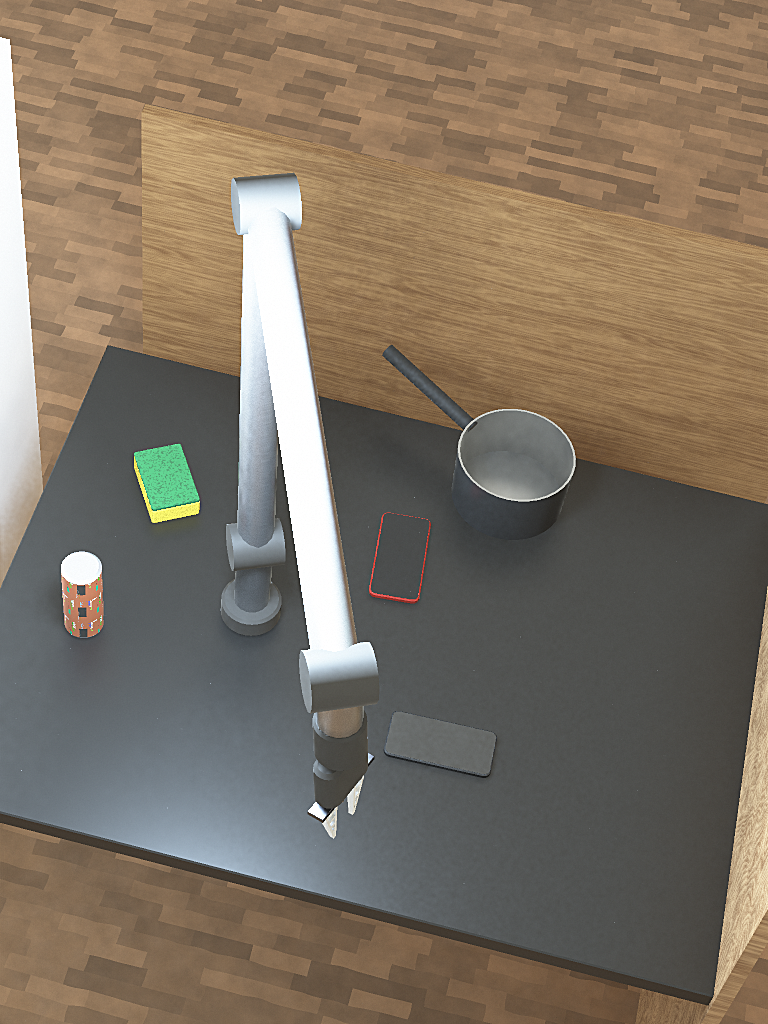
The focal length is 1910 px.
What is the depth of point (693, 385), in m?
2.98
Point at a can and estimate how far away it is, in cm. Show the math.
Position in the image: (82, 594)
Edges: (63, 595), (102, 594)
Size in pixels = √((102 − 63)² + (595 − 594)²) = 39 px
Physical size ≈ 5.1 cm
Distance from the camera = focal length × physical size ÷ size in pixels = 1910 × 5.1 ÷ 39 = 249.8 cm
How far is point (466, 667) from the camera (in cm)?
261.6
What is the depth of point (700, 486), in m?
3.16
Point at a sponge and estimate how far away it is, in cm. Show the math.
Position in the image: (166, 483)
Edges: (142, 490), (190, 475)
Size in pixels = √((190 − 142)² + (490 − 475)²) = 50 px
Physical size ≈ 7.2 cm
Distance from the camera = focal length × physical size ÷ size in pixels = 1910 × 7.2 ÷ 50 = 275.0 cm
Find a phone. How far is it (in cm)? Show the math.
Position in the image: (400, 558)
Edges: (375, 553), (424, 562)
Size in pixels = √((424 − 375)² + (562 − 553)²) = 50 px
Physical size ≈ 6.9 cm
Distance from the camera = focal length × physical size ÷ size in pixels = 1910 × 6.9 ÷ 50 = 263.6 cm
